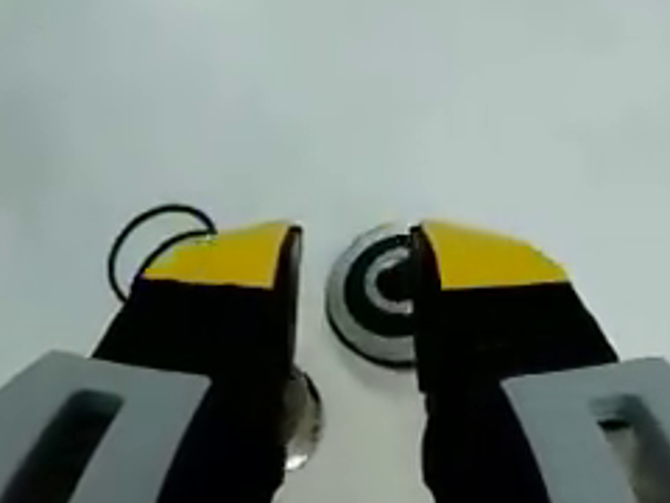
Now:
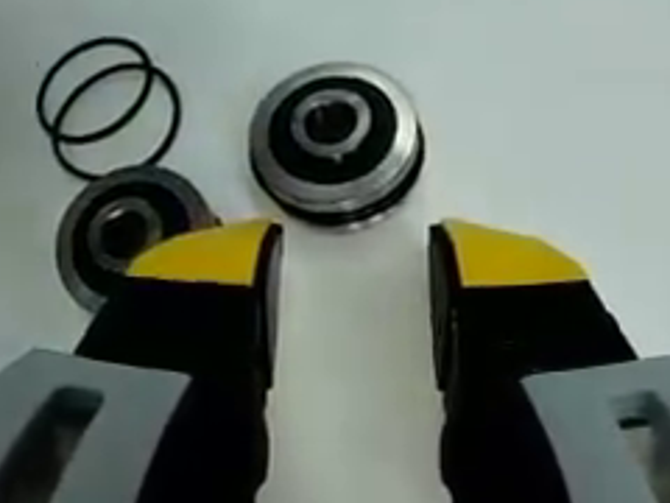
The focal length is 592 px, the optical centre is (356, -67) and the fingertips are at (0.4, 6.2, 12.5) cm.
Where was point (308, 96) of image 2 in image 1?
[377, 257]
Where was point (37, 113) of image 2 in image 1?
[110, 283]
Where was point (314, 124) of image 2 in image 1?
[385, 283]
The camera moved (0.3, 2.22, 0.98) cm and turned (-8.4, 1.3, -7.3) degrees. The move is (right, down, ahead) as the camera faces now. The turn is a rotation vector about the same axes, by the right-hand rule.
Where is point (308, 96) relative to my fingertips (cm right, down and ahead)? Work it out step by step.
Match in image 1: (377, 257)
Lens distortion: too large to triangulate
Estimated depth ≈ 14.5 cm
Right of the camera = (x − centre x) × depth ÷ focal length = (308 − 356) × 14.5 ÷ 592 = -1.2 cm
Down from the camera = (y − centre y) × depth ÷ focal length = (96 − (-67)) × 14.5 ÷ 592 = 4.0 cm
Offset = (right, down, depth) − fingertips = (-1.2, 4.0, 14.5) − (0.4, 6.2, 12.5) = (-1.6, -2.2, 2.0) cm
Between the fingers? no
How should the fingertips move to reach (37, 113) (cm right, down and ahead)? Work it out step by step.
Match in image 1: (110, 283)
Lens distortion: too large to triangulate
Estimated depth ≈ 16.8 cm
Right of the camera ≈ -10.5 cm
Down from the camera ≈ 5.9 cm
Offset = (right, down, depth) − fingertips = (-10.5, 5.9, 16.8) − (0.4, 6.2, 12.5) = (-10.9, -0.3, 4.3) cm
Between the fingers? no
